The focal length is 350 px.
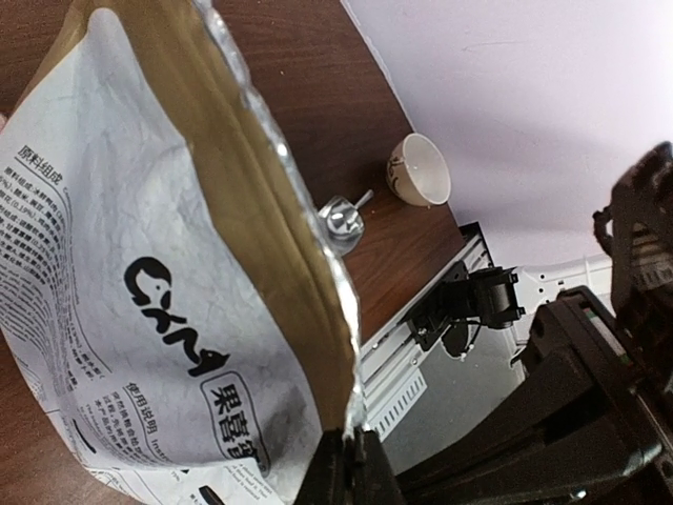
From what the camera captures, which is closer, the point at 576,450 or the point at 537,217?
the point at 576,450

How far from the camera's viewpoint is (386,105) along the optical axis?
1.965 feet

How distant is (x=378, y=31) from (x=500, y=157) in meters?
0.37

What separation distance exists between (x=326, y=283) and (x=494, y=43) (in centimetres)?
65.0

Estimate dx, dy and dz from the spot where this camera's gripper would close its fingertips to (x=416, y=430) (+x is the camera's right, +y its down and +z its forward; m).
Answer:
(0.105, 0.198, 0.390)

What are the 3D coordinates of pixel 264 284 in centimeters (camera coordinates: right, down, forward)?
(-2.1, 0.6, 9.2)

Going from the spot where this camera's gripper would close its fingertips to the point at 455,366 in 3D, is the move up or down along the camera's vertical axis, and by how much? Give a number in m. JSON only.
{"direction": "down", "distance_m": 0.126}

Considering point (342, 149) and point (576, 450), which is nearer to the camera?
point (576, 450)

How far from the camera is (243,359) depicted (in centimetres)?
9.7

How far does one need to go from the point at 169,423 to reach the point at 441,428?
0.51 metres

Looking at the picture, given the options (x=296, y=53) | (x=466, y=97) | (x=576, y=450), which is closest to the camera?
(x=576, y=450)

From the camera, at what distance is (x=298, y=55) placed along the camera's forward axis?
483 millimetres

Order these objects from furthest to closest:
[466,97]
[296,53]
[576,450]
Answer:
[466,97]
[296,53]
[576,450]

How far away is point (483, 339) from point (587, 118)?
45.6 centimetres

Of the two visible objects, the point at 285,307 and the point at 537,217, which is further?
the point at 537,217

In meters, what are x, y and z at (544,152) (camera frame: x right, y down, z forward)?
(0.362, -0.202, 0.557)

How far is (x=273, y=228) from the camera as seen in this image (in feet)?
0.28

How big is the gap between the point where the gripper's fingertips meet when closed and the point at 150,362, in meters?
0.07

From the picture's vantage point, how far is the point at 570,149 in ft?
1.72

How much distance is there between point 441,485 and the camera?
0.290 feet

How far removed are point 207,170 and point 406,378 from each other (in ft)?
1.52

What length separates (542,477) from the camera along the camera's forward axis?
7.6 centimetres

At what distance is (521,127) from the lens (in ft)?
1.85

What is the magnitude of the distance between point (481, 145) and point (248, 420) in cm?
66.4

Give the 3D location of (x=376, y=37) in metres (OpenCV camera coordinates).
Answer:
(0.066, -0.477, 0.647)

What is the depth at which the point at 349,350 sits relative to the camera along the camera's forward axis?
0.286 ft

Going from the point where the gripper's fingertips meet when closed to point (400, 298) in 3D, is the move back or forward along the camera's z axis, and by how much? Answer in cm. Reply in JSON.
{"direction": "forward", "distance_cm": 42.5}
